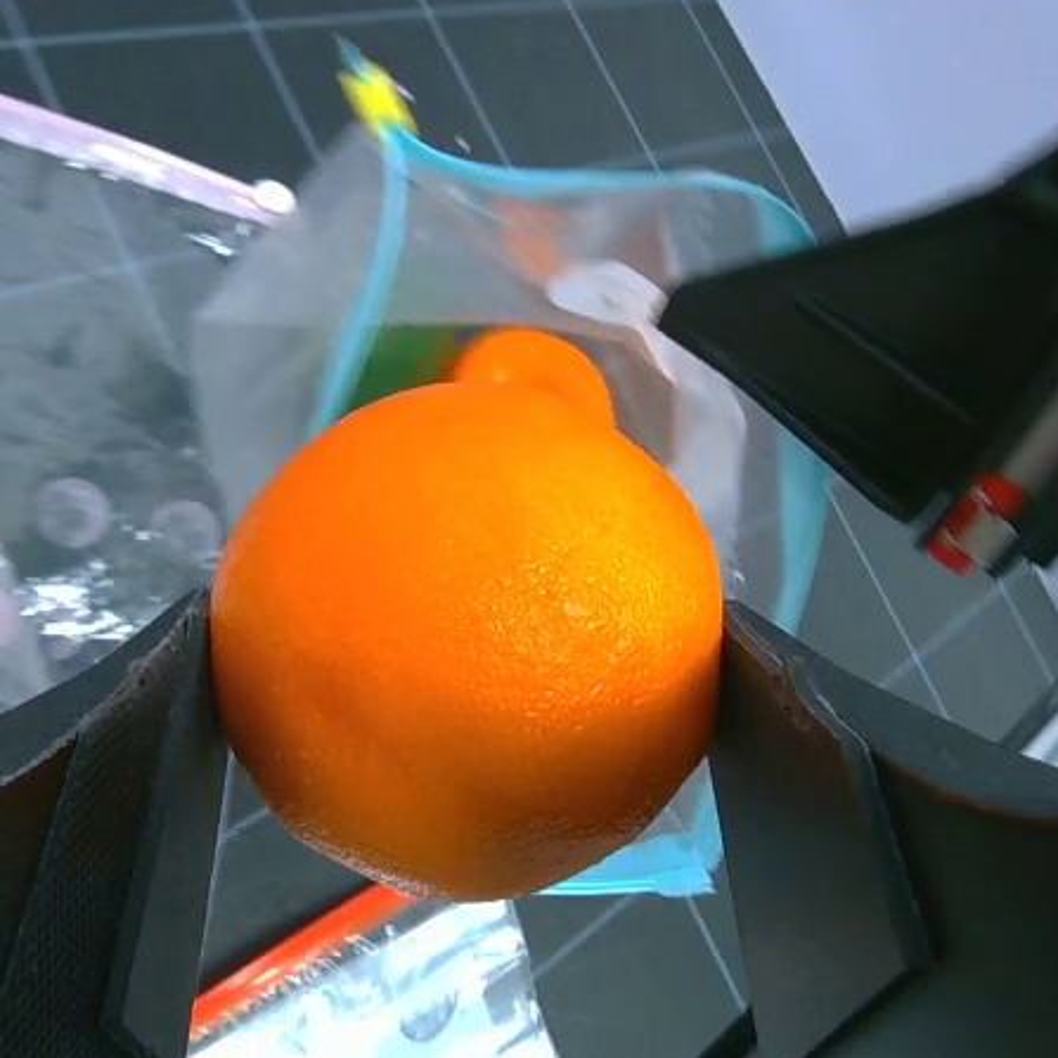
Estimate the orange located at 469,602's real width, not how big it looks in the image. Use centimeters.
6.7 cm

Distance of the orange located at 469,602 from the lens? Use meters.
0.109 m

